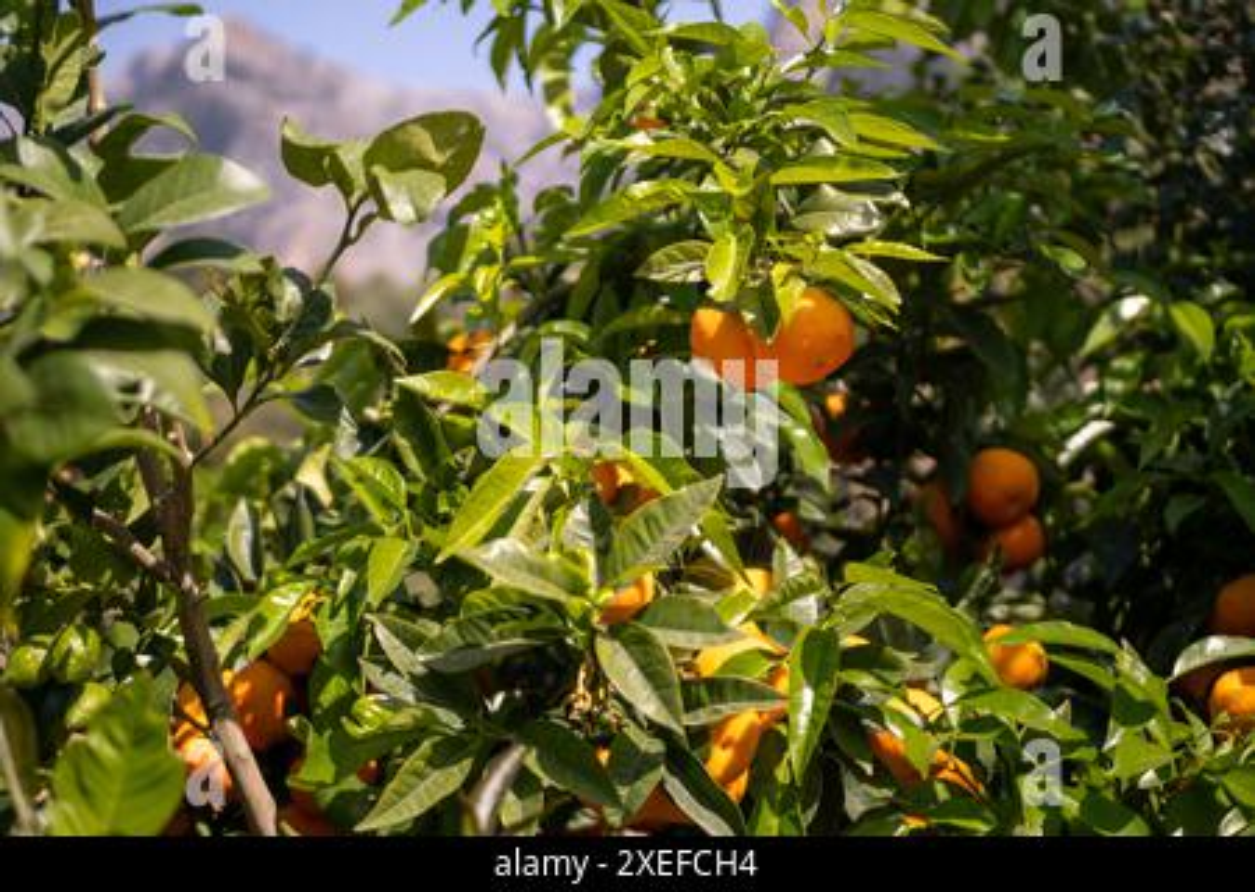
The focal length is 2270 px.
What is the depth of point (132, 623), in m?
1.788
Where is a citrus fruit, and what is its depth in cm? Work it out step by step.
Position in the image: (812, 338)
Opposite edges: (790, 383), (832, 296)
Apparent span = √((832 − 790)² + (383 − 296)²) = 97 px
Actual span ≈ 7.5 cm
Distance from the camera = focal length × actual span ÷ apparent span = 2270 × 7.5 ÷ 97 = 175.5 cm
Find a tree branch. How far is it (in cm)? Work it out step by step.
Position in the image: (199, 625)
Opposite edges: (149, 413), (255, 832)
Apparent span = √((255 − 149)² + (832 − 413)²) = 432 px
Actual span ≈ 30.2 cm
Distance from the camera = focal length × actual span ÷ apparent span = 2270 × 30.2 ÷ 432 = 158.7 cm
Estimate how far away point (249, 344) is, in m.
1.718
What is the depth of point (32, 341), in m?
1.269
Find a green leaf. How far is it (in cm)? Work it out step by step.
Position in the image: (118, 770)
Opposite edges: (87, 834), (151, 684)
Apparent span = √((151 − 87)² + (834 − 684)²) = 163 px
Actual span ≈ 9.1 cm
Distance from the camera = focal length × actual span ÷ apparent span = 2270 × 9.1 ÷ 163 = 126.7 cm
